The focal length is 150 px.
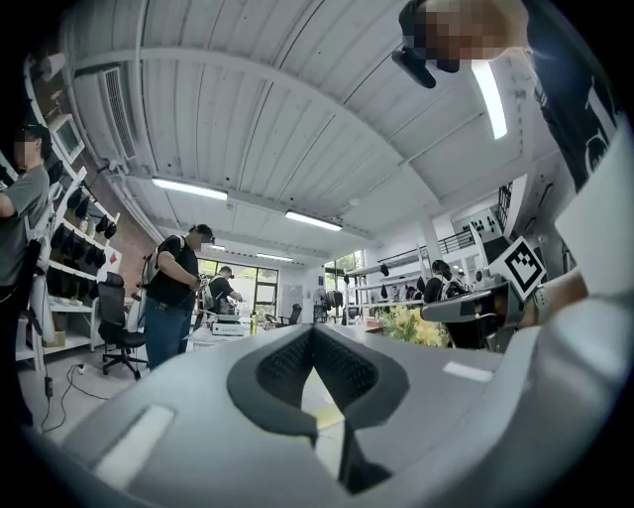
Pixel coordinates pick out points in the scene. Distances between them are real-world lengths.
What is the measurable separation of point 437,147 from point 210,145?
3.225 meters

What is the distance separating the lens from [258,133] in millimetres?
1530

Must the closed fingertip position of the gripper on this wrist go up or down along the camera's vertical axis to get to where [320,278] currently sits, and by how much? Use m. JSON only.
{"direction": "down", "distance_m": 0.997}

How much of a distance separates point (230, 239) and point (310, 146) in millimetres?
3448

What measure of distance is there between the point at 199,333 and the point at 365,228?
400.0 centimetres

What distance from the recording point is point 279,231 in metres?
4.068

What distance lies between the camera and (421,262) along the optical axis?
231.2 cm

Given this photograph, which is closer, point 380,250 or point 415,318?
point 415,318

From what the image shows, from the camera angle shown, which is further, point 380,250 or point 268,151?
point 380,250

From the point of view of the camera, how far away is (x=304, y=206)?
9.943 feet

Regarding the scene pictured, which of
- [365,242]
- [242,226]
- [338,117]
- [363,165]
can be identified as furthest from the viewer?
[365,242]

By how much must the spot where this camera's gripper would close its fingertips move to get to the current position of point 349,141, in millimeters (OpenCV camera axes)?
(471, -1501, 1564)

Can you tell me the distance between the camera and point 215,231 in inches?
151.05

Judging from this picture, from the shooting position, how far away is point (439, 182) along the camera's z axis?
213.7cm

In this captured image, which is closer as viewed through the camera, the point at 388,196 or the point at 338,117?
the point at 338,117

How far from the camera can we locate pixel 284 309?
201.80 inches

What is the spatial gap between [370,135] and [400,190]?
5.017 feet

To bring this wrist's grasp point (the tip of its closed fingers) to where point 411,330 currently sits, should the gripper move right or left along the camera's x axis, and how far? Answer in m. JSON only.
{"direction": "right", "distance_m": 0.245}

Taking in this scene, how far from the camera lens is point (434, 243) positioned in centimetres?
257.4

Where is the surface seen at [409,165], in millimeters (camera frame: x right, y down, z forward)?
(1351, -1203, 1697)

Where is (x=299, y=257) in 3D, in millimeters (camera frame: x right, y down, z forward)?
(-460, 214, 5208)

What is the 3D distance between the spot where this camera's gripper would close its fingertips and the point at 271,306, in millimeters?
5851

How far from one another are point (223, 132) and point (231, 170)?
66.0 cm

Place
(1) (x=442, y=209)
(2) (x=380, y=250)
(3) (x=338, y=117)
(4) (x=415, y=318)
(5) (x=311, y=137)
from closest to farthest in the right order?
(4) (x=415, y=318)
(3) (x=338, y=117)
(5) (x=311, y=137)
(1) (x=442, y=209)
(2) (x=380, y=250)

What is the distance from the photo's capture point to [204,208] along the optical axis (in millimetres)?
2909

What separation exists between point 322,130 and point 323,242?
342.2cm

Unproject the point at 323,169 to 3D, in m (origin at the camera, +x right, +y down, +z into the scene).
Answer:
(0.166, -1.271, 2.131)
